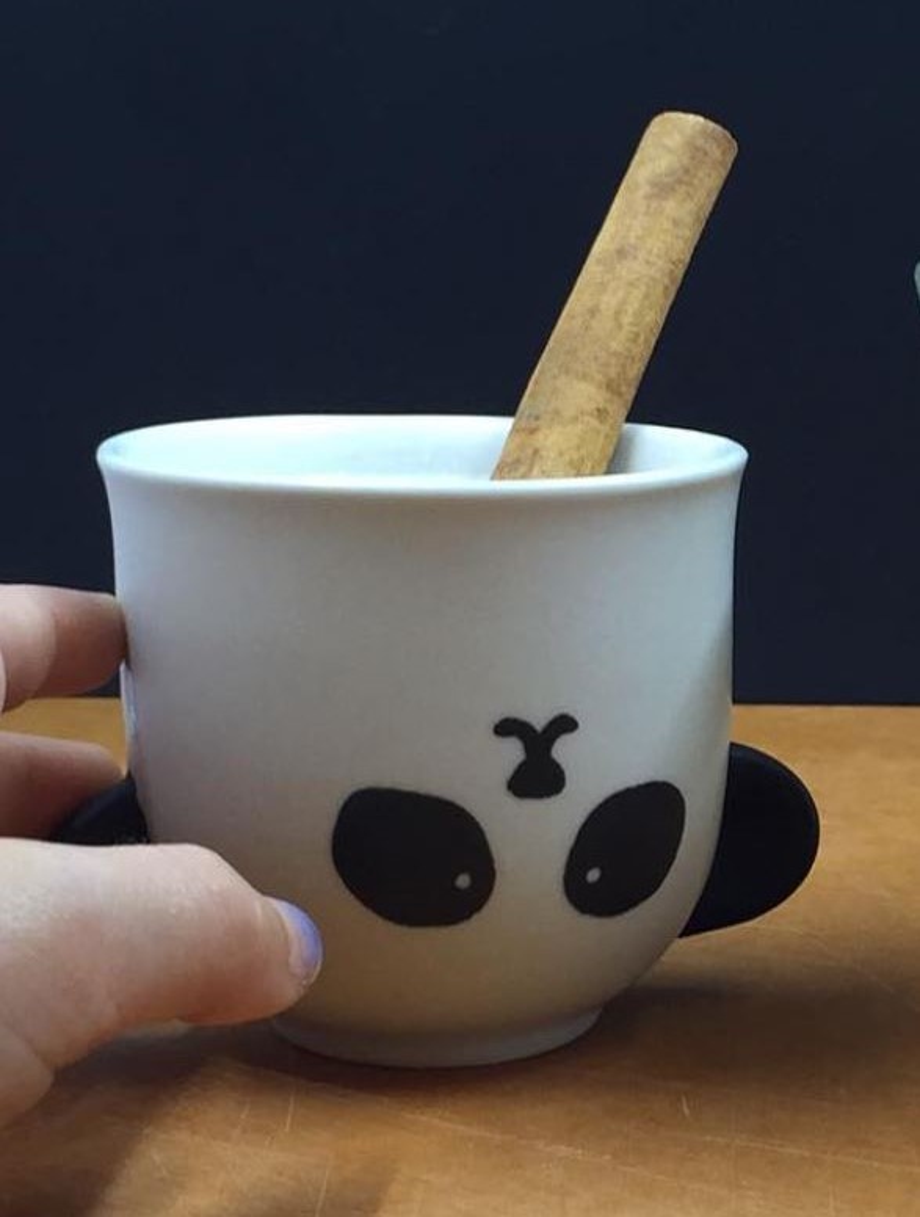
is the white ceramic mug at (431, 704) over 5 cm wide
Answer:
Yes.
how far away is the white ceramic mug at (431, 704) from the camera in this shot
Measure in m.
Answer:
It's about 0.384 m away.
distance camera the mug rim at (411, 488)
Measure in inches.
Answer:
It's roughly 14.8 in from the lens.
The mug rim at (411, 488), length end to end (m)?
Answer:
Roughly 0.086 m.
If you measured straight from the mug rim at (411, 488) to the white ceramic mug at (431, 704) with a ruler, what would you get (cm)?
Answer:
~2.9 cm
